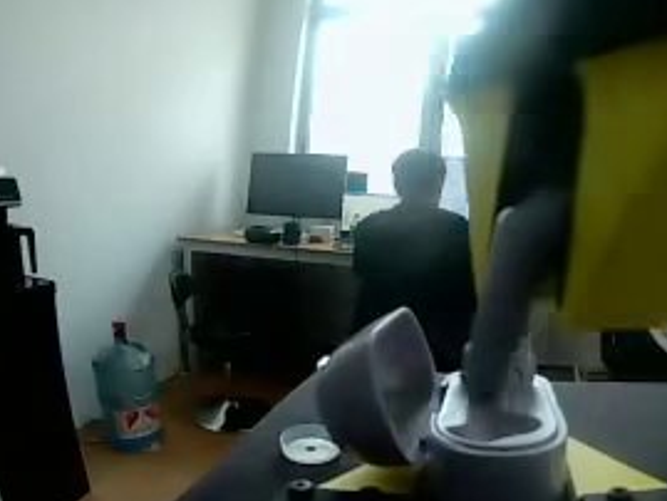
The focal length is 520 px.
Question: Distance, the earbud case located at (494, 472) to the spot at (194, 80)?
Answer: The Euclidean distance from the earbud case located at (494, 472) to the spot at (194, 80) measures 2.69m.

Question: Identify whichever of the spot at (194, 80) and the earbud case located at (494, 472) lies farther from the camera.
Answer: Between the earbud case located at (494, 472) and the spot at (194, 80), the one that lies farther from the camera is the spot at (194, 80).

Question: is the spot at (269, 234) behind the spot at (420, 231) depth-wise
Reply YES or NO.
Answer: YES.

